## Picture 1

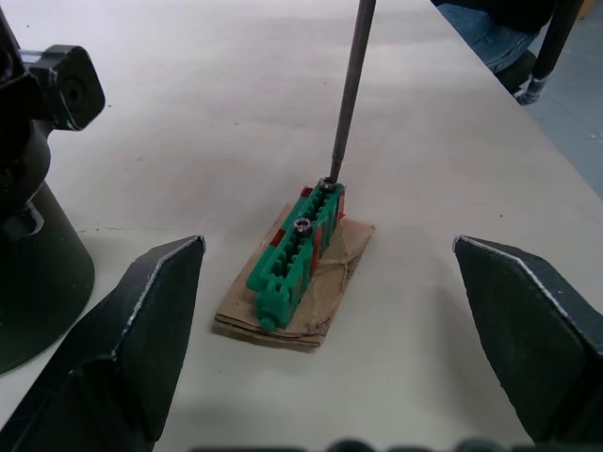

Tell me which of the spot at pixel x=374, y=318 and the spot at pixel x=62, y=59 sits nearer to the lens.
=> The spot at pixel x=62, y=59.
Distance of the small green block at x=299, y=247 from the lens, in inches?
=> 3.8 inches.
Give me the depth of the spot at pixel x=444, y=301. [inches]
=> 3.9 inches.
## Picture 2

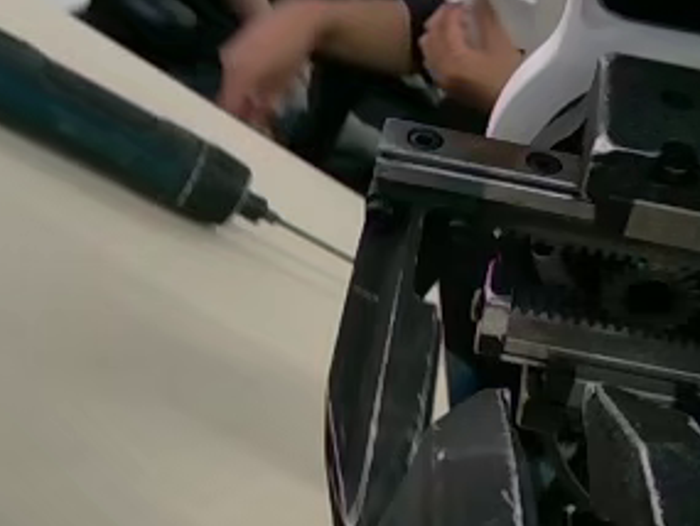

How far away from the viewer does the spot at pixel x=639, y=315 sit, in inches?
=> 5.7 inches.
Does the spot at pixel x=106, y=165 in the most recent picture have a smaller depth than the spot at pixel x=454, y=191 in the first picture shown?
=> No.
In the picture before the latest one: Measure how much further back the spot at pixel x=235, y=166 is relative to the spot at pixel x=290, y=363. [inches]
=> 2.1 inches.
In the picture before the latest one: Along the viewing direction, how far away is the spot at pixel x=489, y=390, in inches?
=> 3.3 inches.
